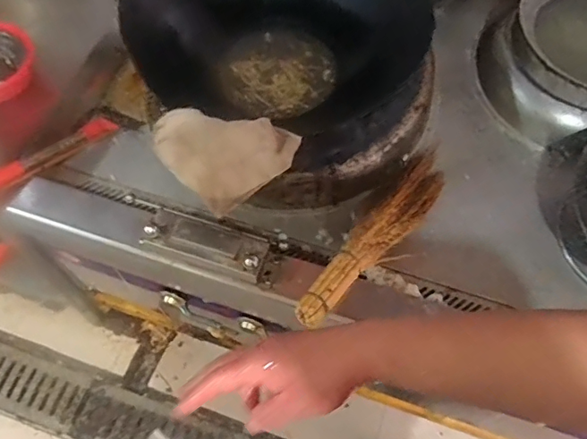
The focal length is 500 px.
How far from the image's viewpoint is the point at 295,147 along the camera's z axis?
670mm

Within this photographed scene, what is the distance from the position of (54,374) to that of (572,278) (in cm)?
140.2

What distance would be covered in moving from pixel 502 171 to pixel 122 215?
68.4 cm

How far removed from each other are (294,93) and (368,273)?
33.6cm

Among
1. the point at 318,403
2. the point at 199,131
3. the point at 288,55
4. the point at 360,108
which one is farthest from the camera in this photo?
the point at 288,55

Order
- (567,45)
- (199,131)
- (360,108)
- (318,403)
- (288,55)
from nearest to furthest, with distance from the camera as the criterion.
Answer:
(318,403), (199,131), (360,108), (288,55), (567,45)

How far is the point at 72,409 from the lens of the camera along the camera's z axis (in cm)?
142.5

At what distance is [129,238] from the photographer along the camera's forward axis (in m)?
0.789

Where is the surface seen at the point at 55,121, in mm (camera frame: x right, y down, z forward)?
(-407, -165, 858)

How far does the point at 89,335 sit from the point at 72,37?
89.2cm

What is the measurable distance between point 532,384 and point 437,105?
28.21 inches

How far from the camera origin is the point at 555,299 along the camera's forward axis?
0.818 metres

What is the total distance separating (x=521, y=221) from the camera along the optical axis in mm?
896

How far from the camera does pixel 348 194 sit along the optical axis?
2.917ft

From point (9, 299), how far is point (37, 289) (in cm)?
37.0

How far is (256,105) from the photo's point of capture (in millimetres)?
878

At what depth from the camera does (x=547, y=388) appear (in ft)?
1.137

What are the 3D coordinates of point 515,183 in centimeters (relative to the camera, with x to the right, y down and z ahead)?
(40.4, -6.1, 93.5)

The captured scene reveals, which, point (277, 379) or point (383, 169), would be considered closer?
point (277, 379)

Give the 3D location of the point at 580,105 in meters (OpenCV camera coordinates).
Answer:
(0.494, -0.194, 0.900)

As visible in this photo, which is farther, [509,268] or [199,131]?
[509,268]

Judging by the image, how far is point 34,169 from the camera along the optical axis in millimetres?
827
